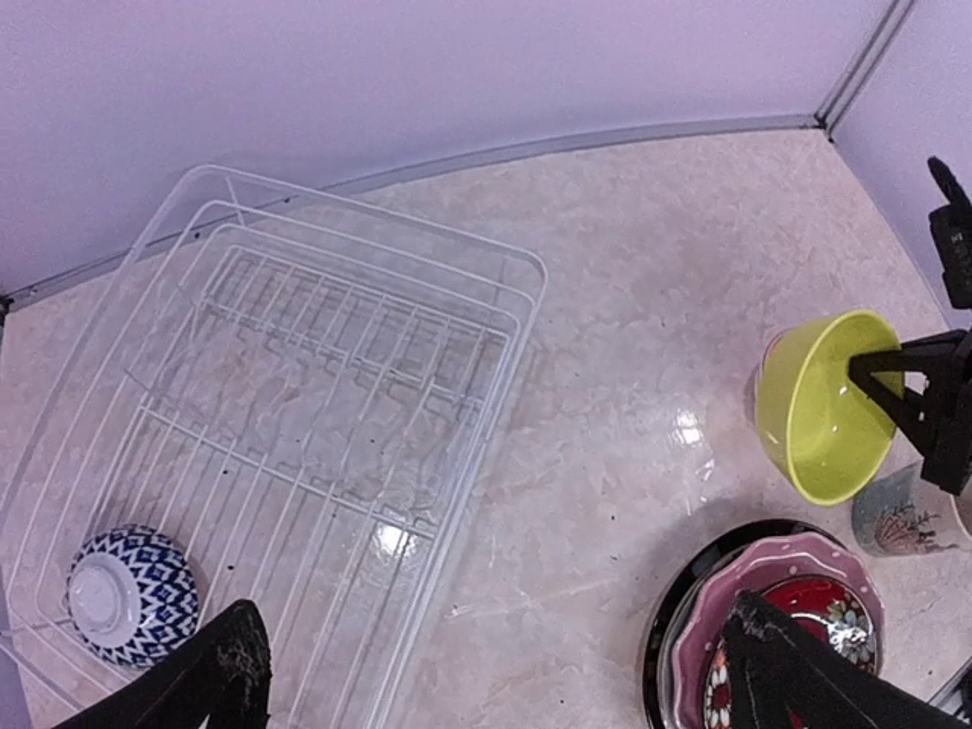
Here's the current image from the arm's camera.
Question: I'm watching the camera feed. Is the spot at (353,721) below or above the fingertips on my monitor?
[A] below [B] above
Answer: [A] below

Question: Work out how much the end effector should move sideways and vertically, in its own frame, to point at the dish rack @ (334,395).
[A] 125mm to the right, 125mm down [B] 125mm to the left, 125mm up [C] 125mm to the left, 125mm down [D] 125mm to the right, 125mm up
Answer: [C] 125mm to the left, 125mm down

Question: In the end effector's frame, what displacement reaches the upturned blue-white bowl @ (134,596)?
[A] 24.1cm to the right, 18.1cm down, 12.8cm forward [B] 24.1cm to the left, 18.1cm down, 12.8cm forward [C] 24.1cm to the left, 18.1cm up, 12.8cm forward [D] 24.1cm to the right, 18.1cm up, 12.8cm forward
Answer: [B] 24.1cm to the left, 18.1cm down, 12.8cm forward

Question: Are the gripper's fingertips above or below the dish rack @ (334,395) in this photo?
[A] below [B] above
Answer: [A] below

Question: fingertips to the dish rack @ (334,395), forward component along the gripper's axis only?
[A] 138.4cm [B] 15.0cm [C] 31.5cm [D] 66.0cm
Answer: [C] 31.5cm

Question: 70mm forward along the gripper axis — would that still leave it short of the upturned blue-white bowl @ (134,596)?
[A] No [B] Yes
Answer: [B] Yes

